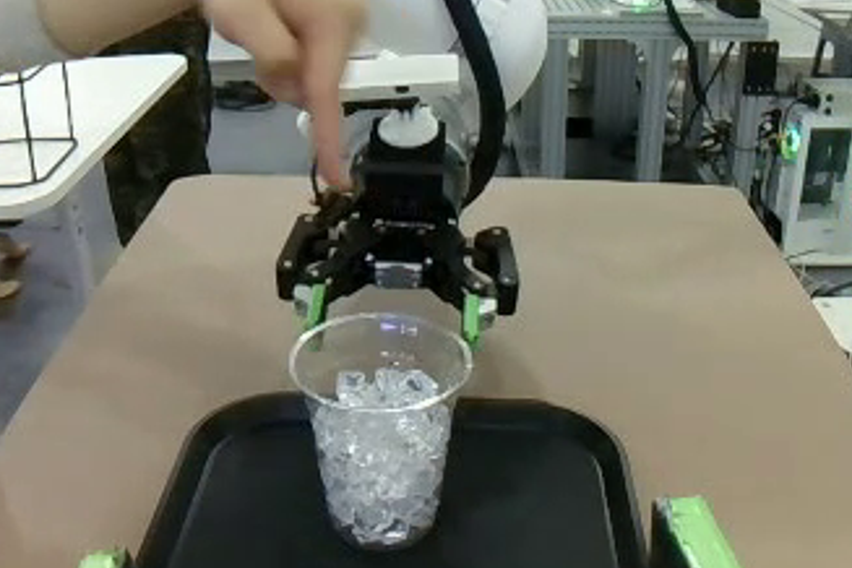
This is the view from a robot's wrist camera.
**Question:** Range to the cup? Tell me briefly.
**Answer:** The cup has a depth from the camera of 44.9 cm.

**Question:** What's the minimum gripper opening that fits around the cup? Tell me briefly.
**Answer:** The physical width of the cup comes out to 7.3 cm.

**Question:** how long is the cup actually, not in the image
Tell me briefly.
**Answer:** The longest visible dimension of the cup is 12.1 cm.

